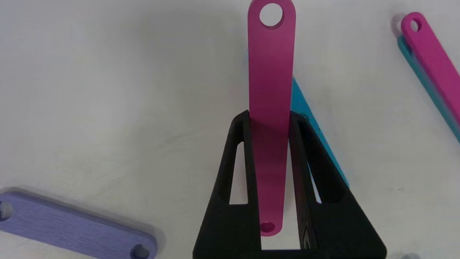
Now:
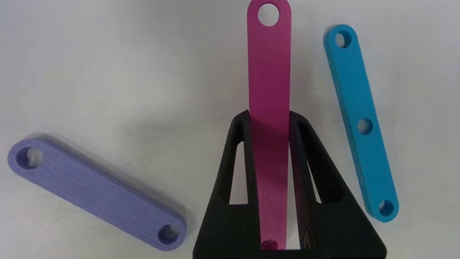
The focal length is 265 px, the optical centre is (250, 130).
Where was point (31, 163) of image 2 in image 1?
[3, 215]
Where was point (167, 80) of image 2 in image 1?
[114, 117]
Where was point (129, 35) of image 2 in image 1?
[73, 85]
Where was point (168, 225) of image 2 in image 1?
[139, 245]
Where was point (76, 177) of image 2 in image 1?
[46, 219]
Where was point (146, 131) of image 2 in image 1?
[103, 166]
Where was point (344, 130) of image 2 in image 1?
hidden
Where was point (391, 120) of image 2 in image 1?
[327, 110]
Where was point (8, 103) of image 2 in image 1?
out of view
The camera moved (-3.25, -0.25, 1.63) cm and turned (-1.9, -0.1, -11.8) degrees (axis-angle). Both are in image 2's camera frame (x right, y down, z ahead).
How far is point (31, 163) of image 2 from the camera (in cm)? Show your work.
Match in image 1: (3, 215)
Lens distortion: small
With the camera's turn undone = (3, 215) rotated by (1.9, 0.1, 11.8) degrees = (-6, 154)
Shift in x = -6 − 31 = -37 px
Pixels from centre = -6 − 250 = -256 px
Depth = (focal length × move right − pixels from centre × move ahead) ÷ shift = (265 × (-3.25) − (-256) × 1.63) ÷ (-37) = (-861.25 − (-417.28)) ÷ (-37) = -443.97 ÷ (-37) = 12.0 cm
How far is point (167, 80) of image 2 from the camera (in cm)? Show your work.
Match in image 1: (114, 117)
Lens distortion: small
With the camera's turn undone = (114, 117) rotated by (1.9, 0.1, 11.8) degrees = (120, 81)
Shift in x = 120 − 167 = -47 px
Pixels from centre = 120 − 250 = -130 px
Depth = (focal length × move right − pixels from centre × move ahead) ÷ shift = (265 × (-3.25) − (-130) × 1.63) ÷ (-47) = (-861.25 − (-211.9)) ÷ (-47) = -649.35 ÷ (-47) = 13.8 cm
